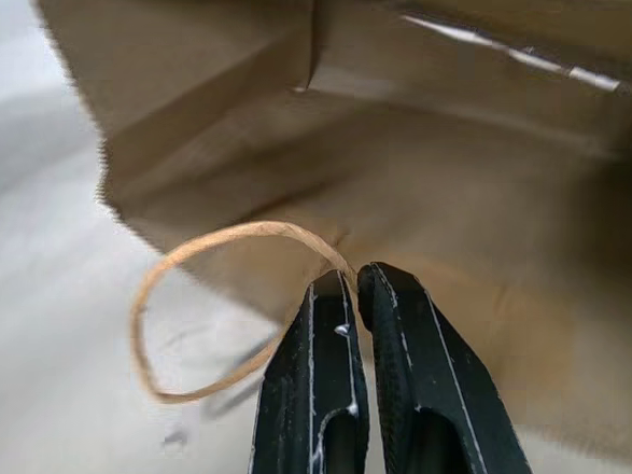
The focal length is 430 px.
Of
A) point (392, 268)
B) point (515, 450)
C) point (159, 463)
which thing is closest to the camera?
point (515, 450)

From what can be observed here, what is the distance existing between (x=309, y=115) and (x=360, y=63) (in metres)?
0.036

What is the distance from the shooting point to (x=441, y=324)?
0.240ft

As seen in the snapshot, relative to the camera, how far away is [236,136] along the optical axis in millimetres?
154

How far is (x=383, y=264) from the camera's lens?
95 millimetres

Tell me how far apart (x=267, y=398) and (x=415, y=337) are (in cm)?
2.6

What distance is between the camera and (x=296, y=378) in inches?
2.57

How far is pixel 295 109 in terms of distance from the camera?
0.183 meters

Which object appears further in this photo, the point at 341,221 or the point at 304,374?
the point at 341,221

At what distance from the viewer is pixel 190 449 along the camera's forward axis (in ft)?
0.428

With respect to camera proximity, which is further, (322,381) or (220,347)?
(220,347)

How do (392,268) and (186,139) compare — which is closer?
(392,268)

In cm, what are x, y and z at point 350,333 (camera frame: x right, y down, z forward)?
(0.6, 1.6, 7.2)

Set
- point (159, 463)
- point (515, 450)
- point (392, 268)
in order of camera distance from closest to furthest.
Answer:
1. point (515, 450)
2. point (392, 268)
3. point (159, 463)

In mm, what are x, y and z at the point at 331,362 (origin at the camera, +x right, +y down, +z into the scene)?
(2, 19, 66)

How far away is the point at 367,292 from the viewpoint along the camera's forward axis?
0.307 ft

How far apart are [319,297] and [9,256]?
163 millimetres

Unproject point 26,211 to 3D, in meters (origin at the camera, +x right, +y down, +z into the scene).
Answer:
(-0.133, -0.012, 0.192)

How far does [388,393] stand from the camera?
0.233 ft

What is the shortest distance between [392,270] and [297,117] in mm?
109

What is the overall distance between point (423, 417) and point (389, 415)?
0.40 inches

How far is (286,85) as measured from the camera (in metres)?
0.183
